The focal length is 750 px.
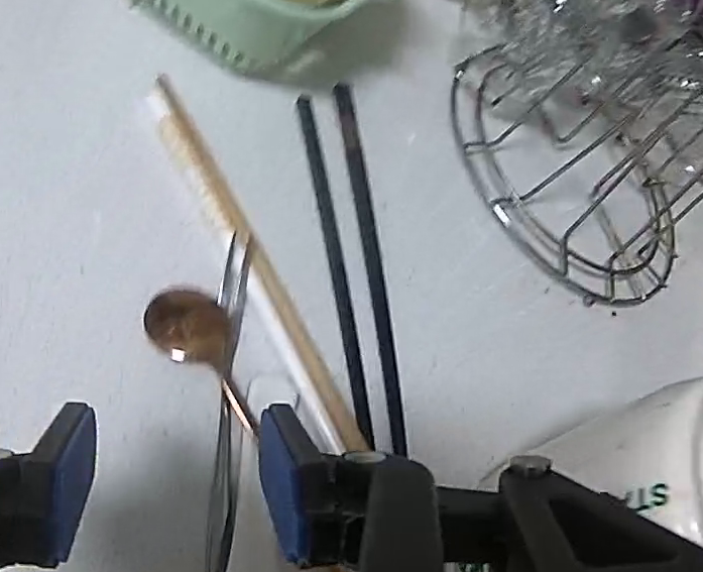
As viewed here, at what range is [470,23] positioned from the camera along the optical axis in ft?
1.43

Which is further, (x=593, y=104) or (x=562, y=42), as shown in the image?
(x=593, y=104)

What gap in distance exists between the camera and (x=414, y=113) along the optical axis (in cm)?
38.4

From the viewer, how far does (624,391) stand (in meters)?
0.37

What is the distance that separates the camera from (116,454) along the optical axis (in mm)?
235

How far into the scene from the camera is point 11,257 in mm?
246

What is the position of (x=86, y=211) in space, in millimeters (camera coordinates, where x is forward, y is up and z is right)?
(269, 28, -98)

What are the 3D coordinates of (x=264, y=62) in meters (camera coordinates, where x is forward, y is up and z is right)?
(0.324, 0.099, -0.036)

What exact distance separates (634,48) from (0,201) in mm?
310

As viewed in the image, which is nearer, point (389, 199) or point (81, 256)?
point (81, 256)

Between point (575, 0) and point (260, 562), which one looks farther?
point (575, 0)

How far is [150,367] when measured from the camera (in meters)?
0.26

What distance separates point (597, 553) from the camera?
8.7cm

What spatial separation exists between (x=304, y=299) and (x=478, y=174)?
0.13 m

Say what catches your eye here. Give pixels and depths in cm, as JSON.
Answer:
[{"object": "white chopstick", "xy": [276, 329], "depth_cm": 28.5}, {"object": "small brown spoon", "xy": [187, 320], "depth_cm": 26.8}, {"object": "steel knife", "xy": [227, 421], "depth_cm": 26.0}, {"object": "holder", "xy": [686, 451], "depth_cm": 20.2}]

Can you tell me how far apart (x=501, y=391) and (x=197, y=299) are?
14.0 cm

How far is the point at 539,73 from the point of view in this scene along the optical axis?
36.8 cm

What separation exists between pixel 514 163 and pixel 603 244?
0.226 ft
